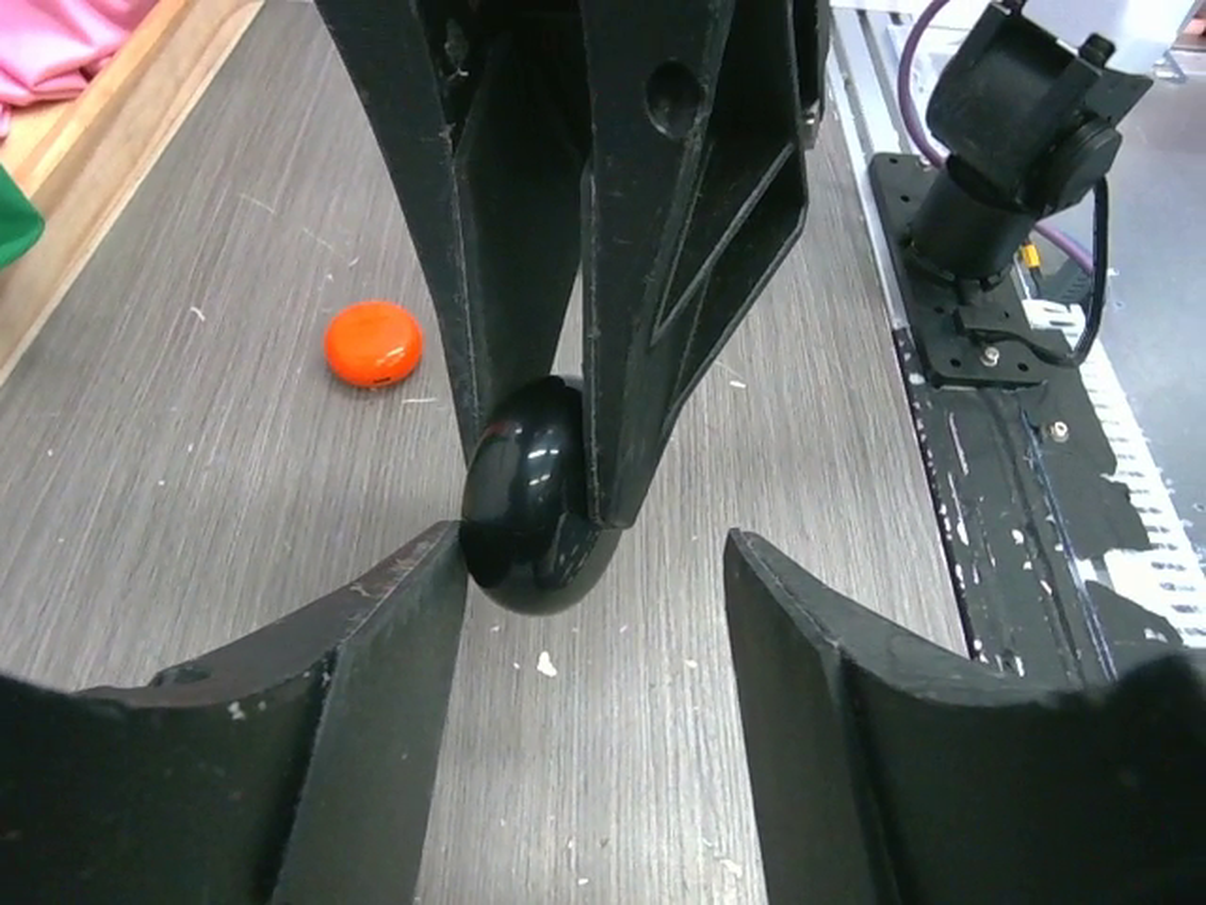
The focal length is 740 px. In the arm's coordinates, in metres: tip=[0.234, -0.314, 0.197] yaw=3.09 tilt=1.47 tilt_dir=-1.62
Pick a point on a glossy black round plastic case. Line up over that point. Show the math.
Glossy black round plastic case: pixel (534, 506)
Where the gripper would land: (592, 539)
Offset right in the image ~ -0.011 m
Offset up in the image ~ -0.004 m
Image right, in the arm's axes = (cos(yaw), sin(yaw)) = (cos(3.09), sin(3.09)) = (-0.999, 0.052)
Image up, in the arm's axes = (-sin(yaw), cos(yaw)) = (-0.052, -0.999)
Move = offset right * image right + offset up * image up = -0.011 * (-0.999, 0.052) + (-0.004) * (-0.052, -0.999) = (0.011, 0.003) m
Goal = tip + move = (0.234, -0.314) + (0.011, 0.003) = (0.245, -0.311) m
Length of the move = sqrt(0.011**2 + 0.003**2) = 0.011 m
Lined up to begin with (within 0.02 m)? 0.011 < 0.02, so yes
